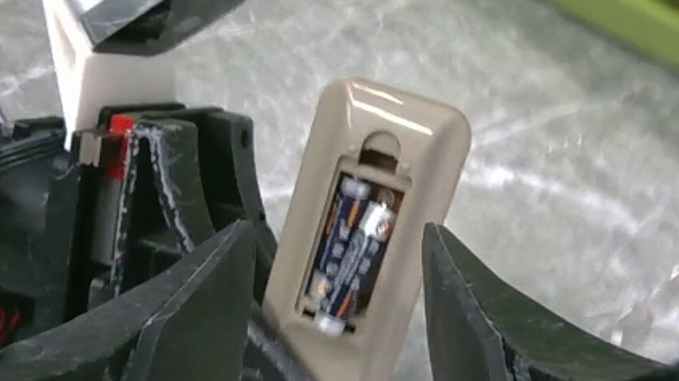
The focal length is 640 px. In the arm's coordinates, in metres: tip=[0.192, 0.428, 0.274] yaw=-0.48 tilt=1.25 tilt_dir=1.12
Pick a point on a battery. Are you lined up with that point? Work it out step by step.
Battery: at (366, 246)
Spot straight below the gripper: (357, 278)
Offset right in the picture ≈ 0.003 m
Offset up in the picture ≈ 0.009 m
Picture right, in the arm's axes = (cos(yaw), sin(yaw)) = (cos(-0.48), sin(-0.48)) = (0.887, -0.462)
Picture up, in the arm's axes = (-sin(yaw), cos(yaw)) = (0.462, 0.887)
Move = offset right × picture right + offset up × picture up = 0.003 × (0.887, -0.462) + 0.009 × (0.462, 0.887) = (0.007, 0.007) m
Goal = tip + move = (0.192, 0.428) + (0.007, 0.007) = (0.199, 0.435) m
Length of the move = √(0.007² + 0.007²) = 0.010 m
Lined up (within 0.02 m)? 0.010 < 0.02, so yes
